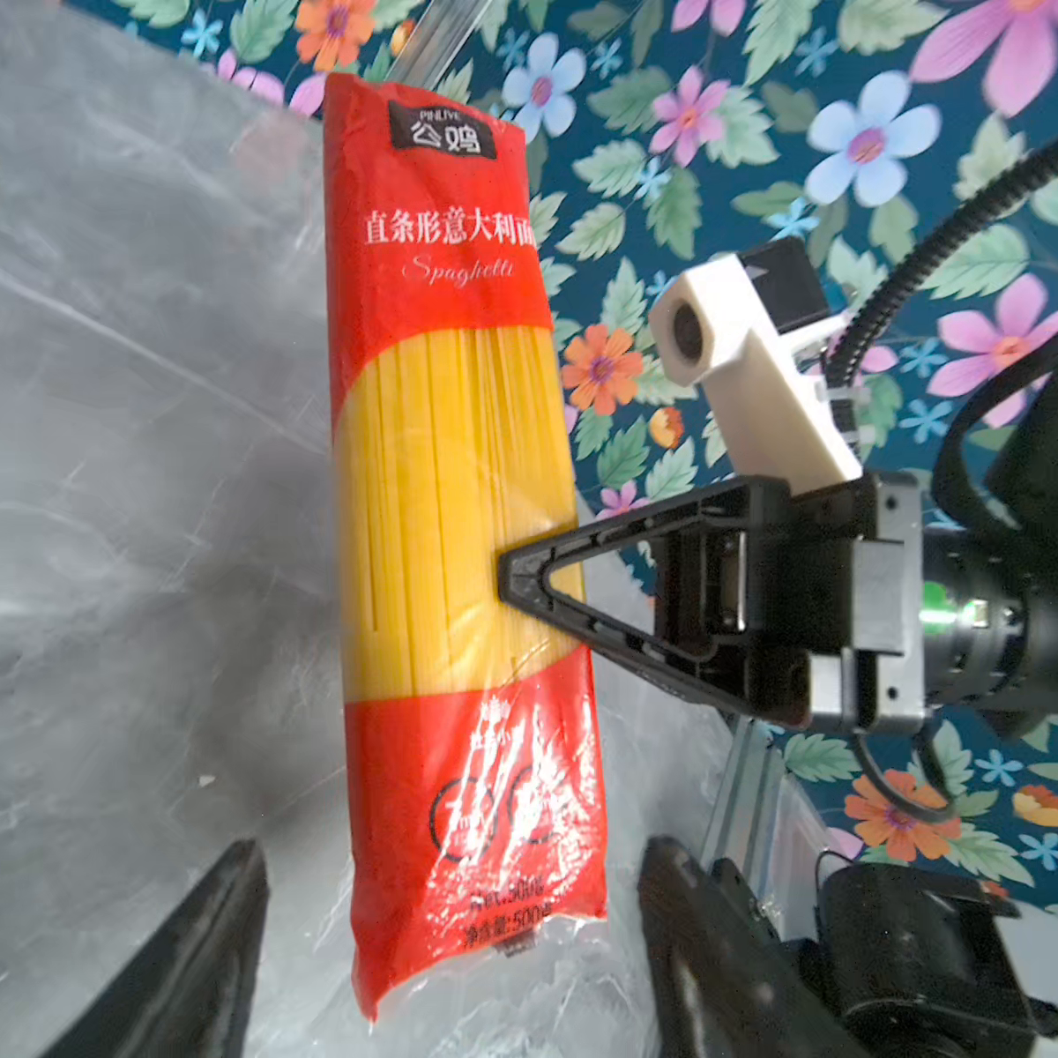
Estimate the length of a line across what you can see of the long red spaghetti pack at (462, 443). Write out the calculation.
Actual size ≈ 25.6 cm
Endpoints: (449, 100), (482, 949)
Apparent size = √((482 − 449)² + (949 − 100)²) = 850 px
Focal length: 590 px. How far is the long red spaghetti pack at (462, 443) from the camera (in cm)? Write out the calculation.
Depth = focal length × actual size ÷ apparent size = 590 × 25.6 ÷ 850 = 17.8 cm
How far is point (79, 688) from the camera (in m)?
0.213
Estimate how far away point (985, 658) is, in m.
0.170
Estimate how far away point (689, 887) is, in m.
0.088
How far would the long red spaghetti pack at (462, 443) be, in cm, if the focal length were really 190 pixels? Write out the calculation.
Depth = focal length × actual size ÷ apparent size = 190 × 25.6 ÷ 850 = 5.7 cm
